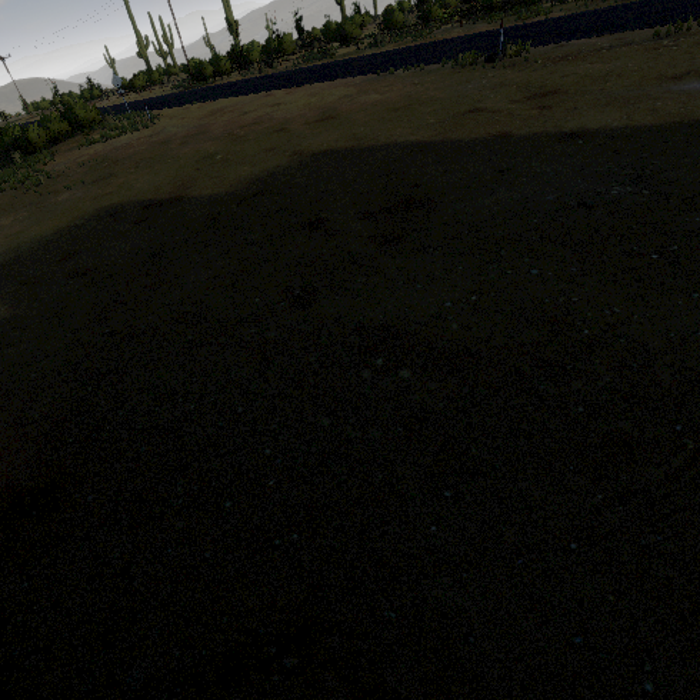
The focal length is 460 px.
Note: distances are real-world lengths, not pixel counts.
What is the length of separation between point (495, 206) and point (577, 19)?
20.1 meters

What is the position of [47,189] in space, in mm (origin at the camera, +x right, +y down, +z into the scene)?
(-12338, -6506, 18053)

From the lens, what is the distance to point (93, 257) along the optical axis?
9648mm

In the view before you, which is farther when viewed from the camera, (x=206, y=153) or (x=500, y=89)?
(x=206, y=153)

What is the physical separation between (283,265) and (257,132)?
40.9 ft

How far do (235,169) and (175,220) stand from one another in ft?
11.7

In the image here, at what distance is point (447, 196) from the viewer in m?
8.39

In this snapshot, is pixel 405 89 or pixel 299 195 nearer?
pixel 299 195

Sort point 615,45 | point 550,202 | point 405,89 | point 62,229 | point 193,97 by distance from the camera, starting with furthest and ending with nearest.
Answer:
point 193,97 > point 405,89 > point 615,45 > point 62,229 > point 550,202

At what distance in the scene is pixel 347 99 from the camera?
1868 cm

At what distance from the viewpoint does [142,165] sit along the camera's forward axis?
17511 millimetres

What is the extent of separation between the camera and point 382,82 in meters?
20.0

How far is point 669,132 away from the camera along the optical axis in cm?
874

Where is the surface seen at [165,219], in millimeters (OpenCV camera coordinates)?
(-4538, -3153, 11002)

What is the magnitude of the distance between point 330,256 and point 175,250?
3.60 metres

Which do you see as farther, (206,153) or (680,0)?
(680,0)

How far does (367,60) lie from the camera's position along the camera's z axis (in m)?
27.2

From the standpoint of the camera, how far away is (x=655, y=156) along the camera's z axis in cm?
798

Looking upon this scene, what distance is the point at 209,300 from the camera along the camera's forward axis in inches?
270

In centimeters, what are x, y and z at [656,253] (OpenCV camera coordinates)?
(343, -106, 560)

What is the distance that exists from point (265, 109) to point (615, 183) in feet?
59.7

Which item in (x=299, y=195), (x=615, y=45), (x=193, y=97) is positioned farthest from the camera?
(x=193, y=97)

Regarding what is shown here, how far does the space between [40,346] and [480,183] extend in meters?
7.81
